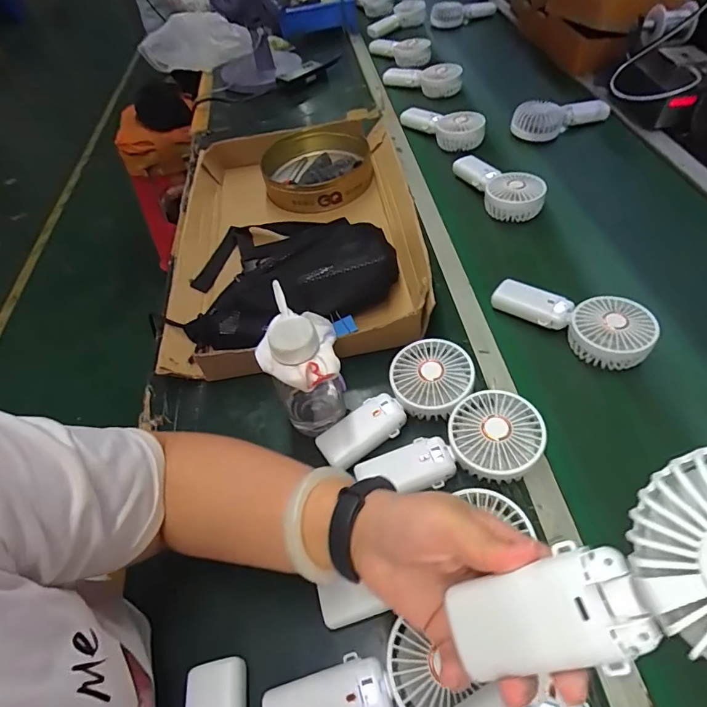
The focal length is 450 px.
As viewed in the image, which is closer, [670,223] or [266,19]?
[670,223]

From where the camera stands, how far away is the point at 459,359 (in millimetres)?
480

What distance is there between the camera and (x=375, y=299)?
568 mm

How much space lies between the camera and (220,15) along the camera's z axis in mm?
964

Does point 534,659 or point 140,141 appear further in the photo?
point 140,141

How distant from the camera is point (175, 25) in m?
1.039

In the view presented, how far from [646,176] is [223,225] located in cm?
76.4

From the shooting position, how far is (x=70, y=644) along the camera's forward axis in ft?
0.749

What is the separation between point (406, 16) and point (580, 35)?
1.571 feet

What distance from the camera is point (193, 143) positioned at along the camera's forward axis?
91.8 centimetres

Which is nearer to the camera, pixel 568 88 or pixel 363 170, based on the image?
pixel 363 170

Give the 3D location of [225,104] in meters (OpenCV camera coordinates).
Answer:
(-0.276, -0.536, 0.962)

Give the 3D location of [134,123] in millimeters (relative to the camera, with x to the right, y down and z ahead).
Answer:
(-615, -646, 1257)

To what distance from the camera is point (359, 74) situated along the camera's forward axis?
98.0 centimetres

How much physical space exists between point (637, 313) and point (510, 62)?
91.9cm

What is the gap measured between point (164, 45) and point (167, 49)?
1.7 cm

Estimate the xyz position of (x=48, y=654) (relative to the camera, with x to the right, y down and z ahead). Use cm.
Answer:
(-14.7, 14.5, 21.5)

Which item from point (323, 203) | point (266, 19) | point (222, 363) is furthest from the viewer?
point (266, 19)

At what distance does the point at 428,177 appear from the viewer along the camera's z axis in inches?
31.77

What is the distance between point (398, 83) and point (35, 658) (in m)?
1.112

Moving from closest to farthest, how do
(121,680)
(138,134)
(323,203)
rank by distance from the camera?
(121,680), (323,203), (138,134)

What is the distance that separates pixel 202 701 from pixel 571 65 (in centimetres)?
126.7

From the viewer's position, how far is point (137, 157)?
4.121ft
